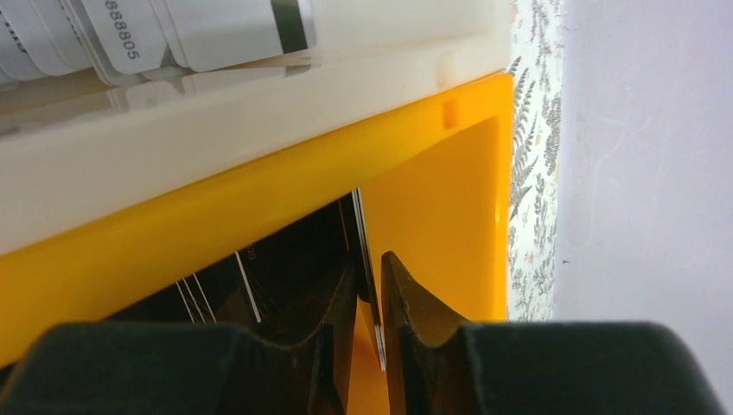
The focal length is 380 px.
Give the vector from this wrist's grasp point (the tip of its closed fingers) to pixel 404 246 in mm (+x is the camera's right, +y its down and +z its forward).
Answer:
(15, -4, 5)

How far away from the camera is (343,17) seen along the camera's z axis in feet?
0.507

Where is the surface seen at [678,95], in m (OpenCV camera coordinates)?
(0.275, -0.103, 0.329)

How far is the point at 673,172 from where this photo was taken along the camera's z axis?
0.359 metres

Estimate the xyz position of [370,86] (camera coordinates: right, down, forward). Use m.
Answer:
(0.000, -0.023, 0.068)

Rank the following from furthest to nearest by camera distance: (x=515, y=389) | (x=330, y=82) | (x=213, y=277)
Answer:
(x=213, y=277), (x=330, y=82), (x=515, y=389)

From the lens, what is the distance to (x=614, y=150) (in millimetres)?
387

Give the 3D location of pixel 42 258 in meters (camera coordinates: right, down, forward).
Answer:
(-0.033, 0.005, 0.037)

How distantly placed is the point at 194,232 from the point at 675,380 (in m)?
0.052

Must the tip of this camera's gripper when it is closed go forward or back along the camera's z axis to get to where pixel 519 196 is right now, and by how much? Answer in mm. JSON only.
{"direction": "forward", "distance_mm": 189}

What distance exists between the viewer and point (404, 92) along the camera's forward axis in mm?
75

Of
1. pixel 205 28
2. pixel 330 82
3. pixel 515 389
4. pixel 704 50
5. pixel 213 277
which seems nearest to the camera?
pixel 515 389

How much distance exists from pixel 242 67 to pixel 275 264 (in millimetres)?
72

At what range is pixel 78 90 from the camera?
0.091 m

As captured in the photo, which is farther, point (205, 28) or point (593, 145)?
point (593, 145)

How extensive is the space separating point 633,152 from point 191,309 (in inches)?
16.61

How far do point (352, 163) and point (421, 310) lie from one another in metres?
0.038

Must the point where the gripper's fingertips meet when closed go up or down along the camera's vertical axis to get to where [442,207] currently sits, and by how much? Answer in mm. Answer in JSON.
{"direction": "up", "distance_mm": 20}

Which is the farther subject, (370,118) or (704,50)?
(704,50)

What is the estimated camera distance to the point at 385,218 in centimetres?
15.5

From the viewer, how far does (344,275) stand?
11.1 cm

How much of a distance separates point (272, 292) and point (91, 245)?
0.364ft

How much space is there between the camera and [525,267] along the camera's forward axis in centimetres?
38.7

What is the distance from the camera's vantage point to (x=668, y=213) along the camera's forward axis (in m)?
0.379

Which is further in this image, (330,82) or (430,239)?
(430,239)

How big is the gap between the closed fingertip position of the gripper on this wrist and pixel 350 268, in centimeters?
2.9

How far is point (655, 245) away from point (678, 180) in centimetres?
8.0
